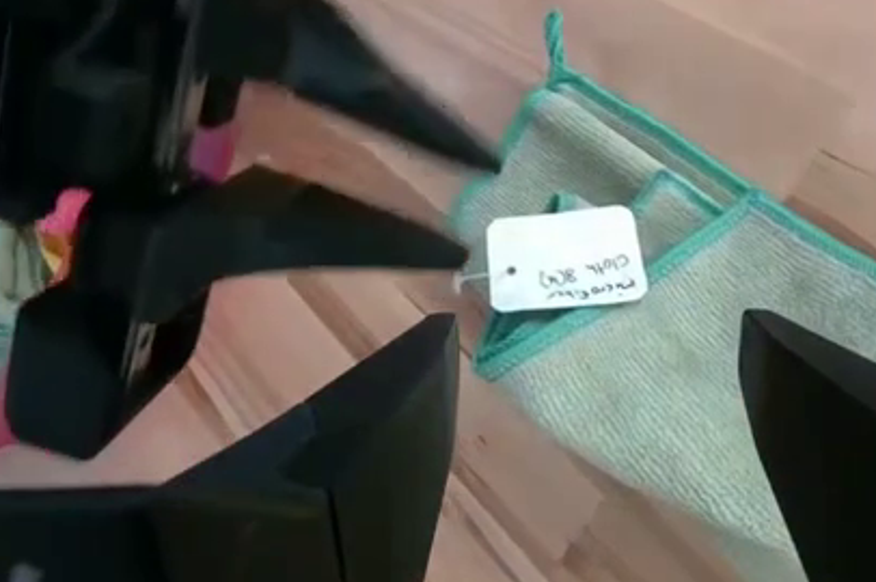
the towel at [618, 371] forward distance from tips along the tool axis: 144 millimeters.
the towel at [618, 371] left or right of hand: Right.
